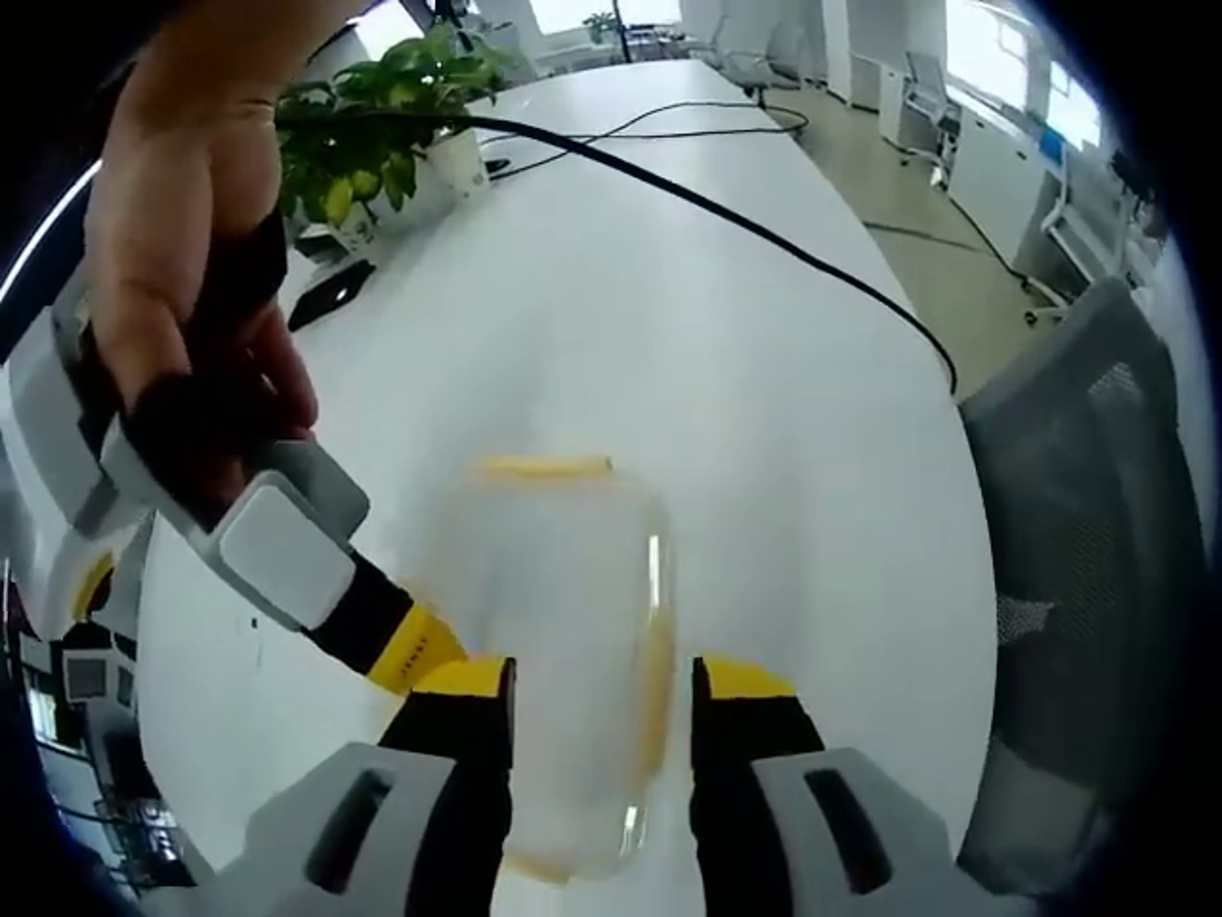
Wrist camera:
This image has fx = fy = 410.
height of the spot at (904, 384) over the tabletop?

approx. 0.0 inches

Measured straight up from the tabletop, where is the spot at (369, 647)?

approx. 5.4 inches

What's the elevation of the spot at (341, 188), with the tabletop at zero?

approx. 5.5 inches

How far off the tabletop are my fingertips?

approx. 3.3 inches

